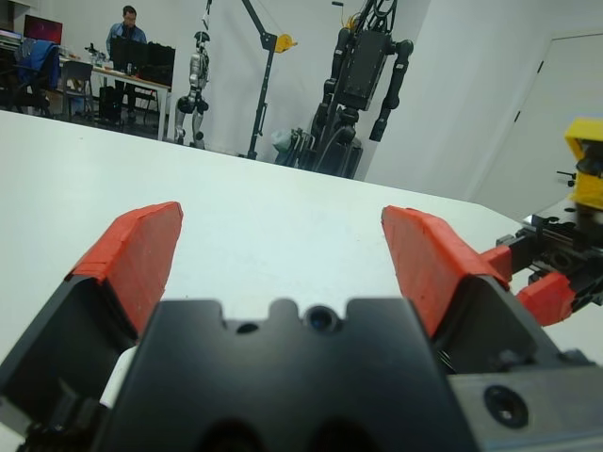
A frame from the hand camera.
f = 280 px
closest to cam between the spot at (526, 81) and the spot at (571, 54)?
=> spot at (571, 54)
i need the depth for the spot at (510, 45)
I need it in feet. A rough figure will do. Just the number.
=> 8
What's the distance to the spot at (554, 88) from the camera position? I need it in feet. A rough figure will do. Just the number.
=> 7
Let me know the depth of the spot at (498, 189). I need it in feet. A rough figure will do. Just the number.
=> 8
